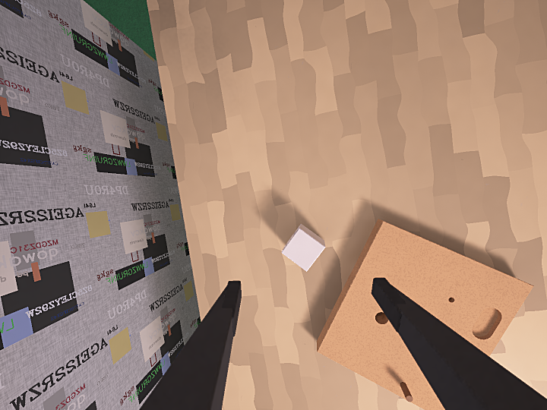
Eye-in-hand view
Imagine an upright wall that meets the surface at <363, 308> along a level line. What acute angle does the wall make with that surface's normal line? 0°
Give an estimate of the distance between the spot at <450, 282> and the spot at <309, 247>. 13.5 centimetres
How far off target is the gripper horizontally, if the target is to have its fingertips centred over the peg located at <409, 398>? 17.1 centimetres
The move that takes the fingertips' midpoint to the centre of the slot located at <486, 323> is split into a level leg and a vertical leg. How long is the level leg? 17.7 centimetres
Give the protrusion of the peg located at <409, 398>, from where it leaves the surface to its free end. 1.5 centimetres
